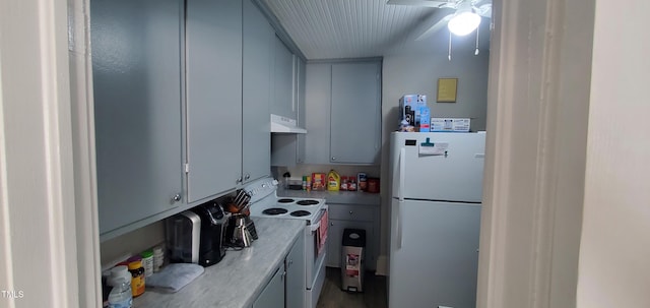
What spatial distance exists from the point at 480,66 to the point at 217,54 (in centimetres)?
252

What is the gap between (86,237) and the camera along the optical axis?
37 cm

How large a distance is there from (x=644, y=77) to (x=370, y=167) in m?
2.83

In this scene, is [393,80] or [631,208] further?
[393,80]

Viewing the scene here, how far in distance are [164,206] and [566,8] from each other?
114 centimetres

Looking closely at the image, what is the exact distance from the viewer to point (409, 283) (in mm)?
2029

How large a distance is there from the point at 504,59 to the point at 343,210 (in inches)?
99.9

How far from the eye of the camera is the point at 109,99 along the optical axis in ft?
2.37

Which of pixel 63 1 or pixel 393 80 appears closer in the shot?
pixel 63 1

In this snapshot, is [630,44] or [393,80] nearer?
[630,44]

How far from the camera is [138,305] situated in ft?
3.14

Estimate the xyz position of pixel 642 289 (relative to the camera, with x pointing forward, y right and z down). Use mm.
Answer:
(223, 282, 120)

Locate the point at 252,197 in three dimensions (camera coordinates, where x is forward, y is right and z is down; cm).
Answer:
(202, -58, 35)

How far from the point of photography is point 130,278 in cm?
91

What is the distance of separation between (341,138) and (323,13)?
138 centimetres

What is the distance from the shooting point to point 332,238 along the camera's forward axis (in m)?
2.77

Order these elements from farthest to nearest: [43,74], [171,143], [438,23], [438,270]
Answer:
[438,270], [438,23], [171,143], [43,74]

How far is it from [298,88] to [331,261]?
1920 mm

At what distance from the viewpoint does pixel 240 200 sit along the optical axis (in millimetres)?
1665

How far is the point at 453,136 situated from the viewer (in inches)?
76.7

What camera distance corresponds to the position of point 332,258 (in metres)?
2.78

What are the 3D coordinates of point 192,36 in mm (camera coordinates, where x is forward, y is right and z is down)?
(1049, -553, -492)

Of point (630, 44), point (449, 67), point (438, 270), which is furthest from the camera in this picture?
point (449, 67)
